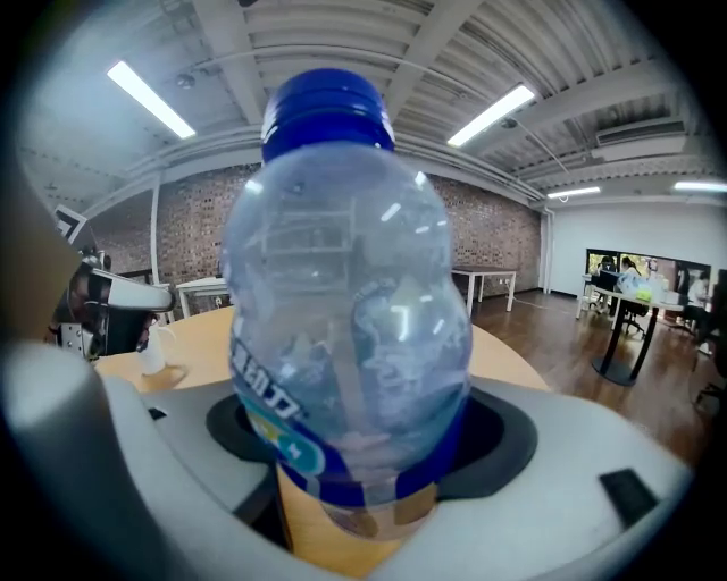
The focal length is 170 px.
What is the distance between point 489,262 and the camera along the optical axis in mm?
3055

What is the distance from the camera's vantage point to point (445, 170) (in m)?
2.471

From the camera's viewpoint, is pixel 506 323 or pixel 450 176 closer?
pixel 506 323

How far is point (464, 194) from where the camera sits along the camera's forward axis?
2.676 meters

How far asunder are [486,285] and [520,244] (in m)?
1.621

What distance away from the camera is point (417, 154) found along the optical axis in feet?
7.602

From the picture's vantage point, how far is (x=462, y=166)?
2293 mm

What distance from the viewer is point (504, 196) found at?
2.940m

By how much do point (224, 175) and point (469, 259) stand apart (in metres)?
4.301

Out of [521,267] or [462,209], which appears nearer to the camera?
[462,209]

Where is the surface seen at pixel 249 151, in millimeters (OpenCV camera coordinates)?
(-1695, -2027, 1816)

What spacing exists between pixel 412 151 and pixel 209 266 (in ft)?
11.176

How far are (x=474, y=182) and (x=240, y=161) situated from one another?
13.000 ft

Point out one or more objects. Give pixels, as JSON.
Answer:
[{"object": "bottle", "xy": [348, 339]}]

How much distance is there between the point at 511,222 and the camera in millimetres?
3097

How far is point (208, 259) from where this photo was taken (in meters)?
1.978

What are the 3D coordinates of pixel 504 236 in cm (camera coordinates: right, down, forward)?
(304.1, -117.9, 308.3)
